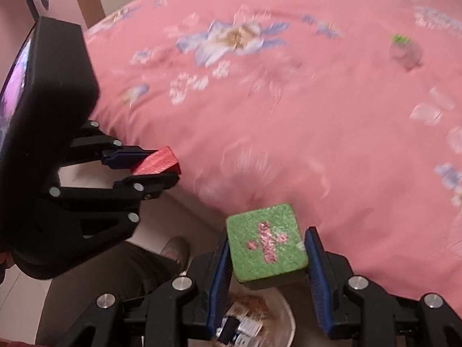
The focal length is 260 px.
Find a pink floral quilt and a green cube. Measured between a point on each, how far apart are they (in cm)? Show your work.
Pink floral quilt: pixel (360, 93), depth: about 36.7 cm
Green cube: pixel (268, 251), depth: about 9.7 cm
Difference across the image: about 21.1 cm
Depth difference = 36.7 - 9.7 = 27.0 cm
Total distance = sqrt(difference across the image^2 + depth difference^2) = sqrt(21.1^2 + 27.0^2) = 34.3 cm
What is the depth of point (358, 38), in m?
0.475
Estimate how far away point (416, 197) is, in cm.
23.9
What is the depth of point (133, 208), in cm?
15.0
